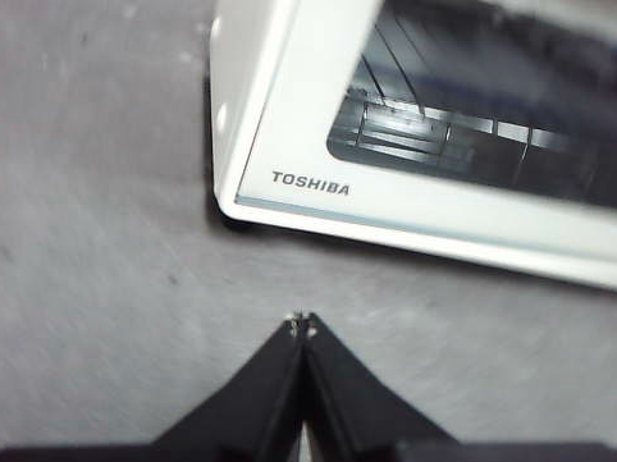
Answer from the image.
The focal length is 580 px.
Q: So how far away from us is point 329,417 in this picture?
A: 9.0 centimeters
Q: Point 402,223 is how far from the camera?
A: 30.8 centimeters
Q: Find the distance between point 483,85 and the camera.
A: 26.1 centimeters
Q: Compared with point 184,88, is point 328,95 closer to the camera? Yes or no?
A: yes
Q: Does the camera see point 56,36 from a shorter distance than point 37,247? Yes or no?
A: no
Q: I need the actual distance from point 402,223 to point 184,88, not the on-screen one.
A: 20.9 centimeters
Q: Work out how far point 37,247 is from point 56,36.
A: 22.9 centimeters
